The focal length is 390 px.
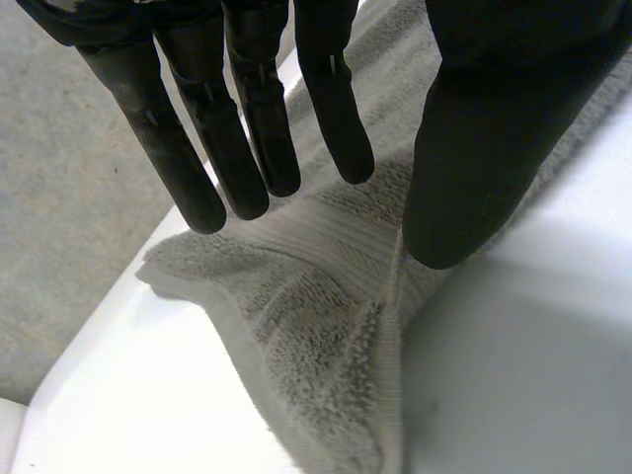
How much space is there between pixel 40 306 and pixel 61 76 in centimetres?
33.2

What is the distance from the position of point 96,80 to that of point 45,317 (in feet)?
1.172

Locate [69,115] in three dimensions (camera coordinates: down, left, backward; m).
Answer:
(-0.180, 0.355, -0.552)

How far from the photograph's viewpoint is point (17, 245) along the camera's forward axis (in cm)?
54.1

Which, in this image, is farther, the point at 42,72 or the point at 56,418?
the point at 42,72

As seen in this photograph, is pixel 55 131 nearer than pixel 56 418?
No

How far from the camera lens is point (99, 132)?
0.573m

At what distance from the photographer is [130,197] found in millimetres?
607

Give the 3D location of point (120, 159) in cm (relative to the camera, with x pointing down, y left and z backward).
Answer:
(-12.4, 30.1, -59.3)

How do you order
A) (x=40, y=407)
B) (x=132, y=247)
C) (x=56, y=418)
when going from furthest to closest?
(x=132, y=247), (x=40, y=407), (x=56, y=418)

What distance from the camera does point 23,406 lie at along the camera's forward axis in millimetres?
545

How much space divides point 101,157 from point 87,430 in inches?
15.62

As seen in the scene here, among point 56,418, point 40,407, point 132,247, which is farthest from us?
point 132,247

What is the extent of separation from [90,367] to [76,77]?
40.6 cm

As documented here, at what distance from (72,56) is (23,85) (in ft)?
0.249

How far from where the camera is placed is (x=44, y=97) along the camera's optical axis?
1.753 ft

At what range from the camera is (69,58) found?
54.3 cm

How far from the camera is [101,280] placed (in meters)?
0.599

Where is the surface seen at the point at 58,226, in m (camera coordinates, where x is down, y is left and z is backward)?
(-0.020, 0.378, -0.563)

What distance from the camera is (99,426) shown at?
327 millimetres

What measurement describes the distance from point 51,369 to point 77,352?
9.6cm

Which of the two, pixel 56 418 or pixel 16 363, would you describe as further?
pixel 16 363

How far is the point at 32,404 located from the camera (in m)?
0.536
